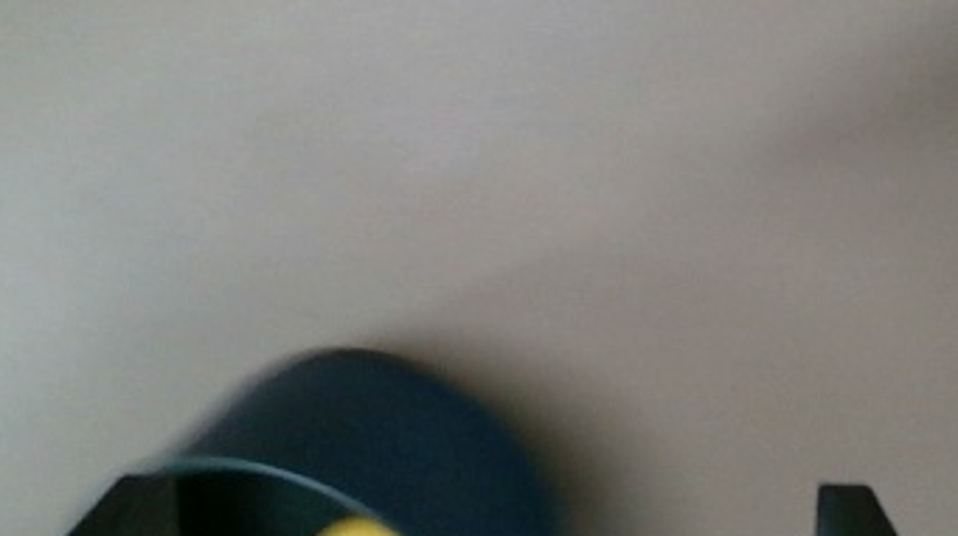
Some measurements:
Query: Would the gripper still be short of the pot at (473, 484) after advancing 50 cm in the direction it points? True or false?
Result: false
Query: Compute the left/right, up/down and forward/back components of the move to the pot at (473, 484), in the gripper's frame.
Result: It's 2.2 cm left, 9.0 cm down and 19.3 cm forward.
